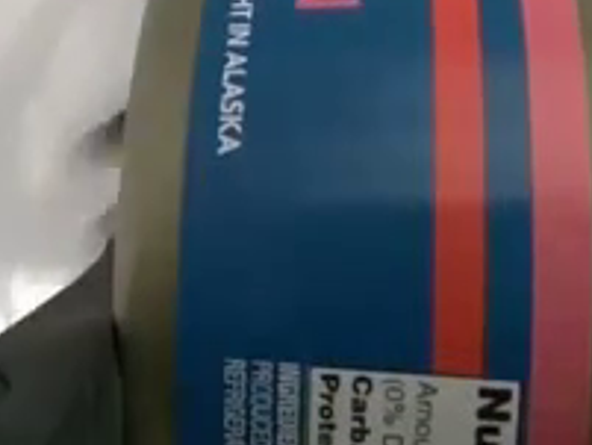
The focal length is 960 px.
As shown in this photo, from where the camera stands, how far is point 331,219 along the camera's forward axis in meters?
0.074

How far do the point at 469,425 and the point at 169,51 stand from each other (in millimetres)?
39

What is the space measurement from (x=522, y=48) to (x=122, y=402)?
0.142 feet

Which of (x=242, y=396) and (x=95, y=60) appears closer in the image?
(x=242, y=396)

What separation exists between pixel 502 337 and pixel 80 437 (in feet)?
0.104

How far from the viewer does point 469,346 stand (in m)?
0.074

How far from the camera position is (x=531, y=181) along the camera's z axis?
2.91 inches

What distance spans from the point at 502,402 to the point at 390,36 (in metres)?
0.030

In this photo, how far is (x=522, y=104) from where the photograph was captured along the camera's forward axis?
76 millimetres

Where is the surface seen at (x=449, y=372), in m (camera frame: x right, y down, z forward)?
(0.011, 0.011, 0.075)

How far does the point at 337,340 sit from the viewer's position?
7.5 cm

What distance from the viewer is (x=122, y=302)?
0.078 metres

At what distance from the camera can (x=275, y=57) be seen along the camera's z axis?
0.079m

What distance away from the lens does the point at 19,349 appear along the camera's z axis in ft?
0.250

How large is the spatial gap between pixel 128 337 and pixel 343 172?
22 mm

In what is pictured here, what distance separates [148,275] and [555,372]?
3.2 centimetres

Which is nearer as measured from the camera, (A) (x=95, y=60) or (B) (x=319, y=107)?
(B) (x=319, y=107)

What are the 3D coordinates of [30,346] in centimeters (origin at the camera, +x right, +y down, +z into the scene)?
(-2.1, 1.0, 7.7)

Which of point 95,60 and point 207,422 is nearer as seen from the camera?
point 207,422

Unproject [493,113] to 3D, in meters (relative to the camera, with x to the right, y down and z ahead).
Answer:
(0.015, -0.009, 0.075)

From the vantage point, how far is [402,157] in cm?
7.5
